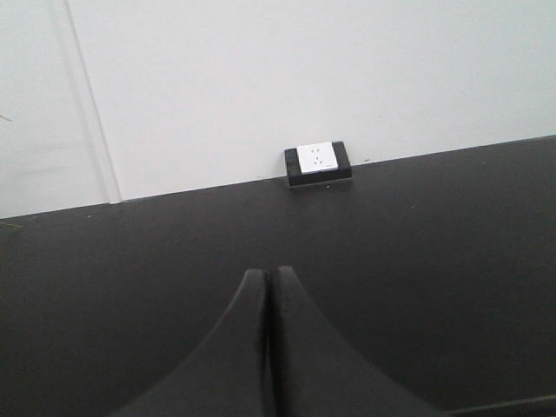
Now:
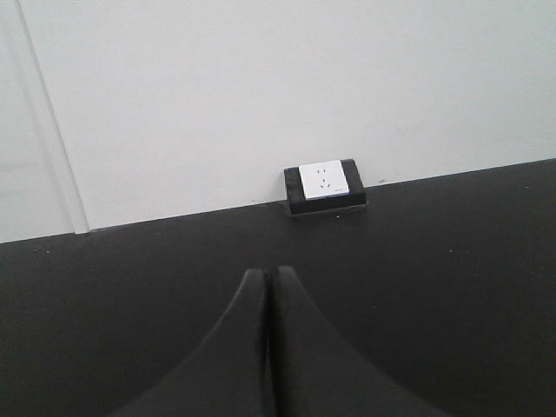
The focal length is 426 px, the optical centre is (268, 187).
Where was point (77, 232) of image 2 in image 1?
[112, 202]
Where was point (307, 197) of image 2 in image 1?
[303, 172]
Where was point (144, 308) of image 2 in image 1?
[175, 250]
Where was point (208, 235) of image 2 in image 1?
[222, 202]
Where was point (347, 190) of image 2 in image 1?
[336, 166]
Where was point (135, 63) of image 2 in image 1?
[162, 61]
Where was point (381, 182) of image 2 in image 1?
[366, 160]
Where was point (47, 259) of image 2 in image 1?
[90, 221]
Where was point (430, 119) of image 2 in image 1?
[406, 107]
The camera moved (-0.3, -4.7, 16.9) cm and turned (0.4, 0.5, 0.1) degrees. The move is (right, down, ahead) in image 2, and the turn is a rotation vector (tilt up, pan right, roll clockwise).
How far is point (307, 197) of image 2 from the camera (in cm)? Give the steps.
Same point in image 1: (303, 172)
Lens distortion: small
With the camera's turn undone = (303, 172) rotated by (-0.4, -0.5, -0.1) degrees = (299, 175)
Shift in y = 175 - 197 = -22 px
Pixels from centre = 175 - 187 = -12 px
Depth = (focal length * move down - pixels from centre * move ahead) / shift = (426 * (-4.7) - (-12) * 16.9) / (-22) = (-2002.2 - (-202.8)) / (-22) = -1799.4 / (-22) = 81.8 cm
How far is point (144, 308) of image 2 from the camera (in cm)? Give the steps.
Same point in image 1: (175, 250)
Lens distortion: small
With the camera's turn undone = (175, 250) rotated by (-0.4, -0.5, -0.1) degrees = (171, 253)
Shift in y = 253 - 308 = -55 px
Pixels from centre = 253 - 187 = 66 px
Depth = (focal length * move down - pixels from centre * move ahead) / shift = (426 * (-4.7) - 66 * 16.9) / (-55) = (-2002.2 - 1115.4) / (-55) = -3117.6 / (-55) = 56.7 cm
